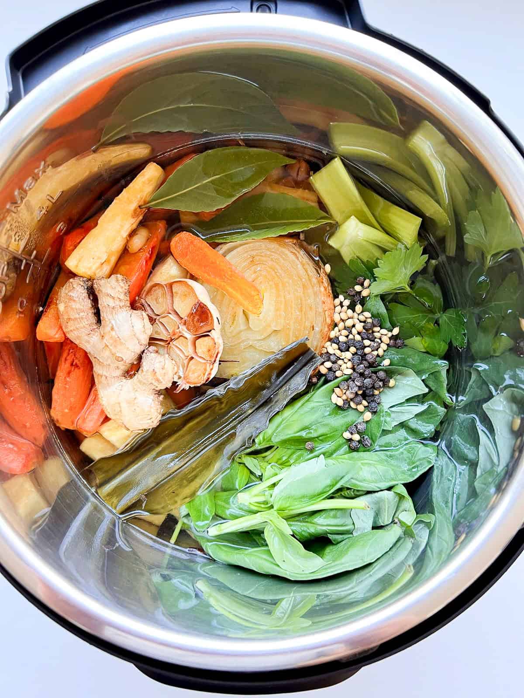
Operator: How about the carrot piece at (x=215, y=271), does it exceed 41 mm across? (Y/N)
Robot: N.
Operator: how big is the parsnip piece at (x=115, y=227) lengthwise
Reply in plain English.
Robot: Based on the photo, the length of the parsnip piece at (x=115, y=227) is estimated at 70 mm.
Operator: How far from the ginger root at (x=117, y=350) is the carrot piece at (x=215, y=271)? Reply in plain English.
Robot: A straight line from the carrot piece at (x=215, y=271) to the ginger root at (x=117, y=350) would be 68 mm long.
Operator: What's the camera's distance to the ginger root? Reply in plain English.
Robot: In this image, the depth of the ginger root is roughly 377 mm.
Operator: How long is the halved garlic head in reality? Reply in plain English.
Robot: The longest measurement of the halved garlic head is around 56 mm.
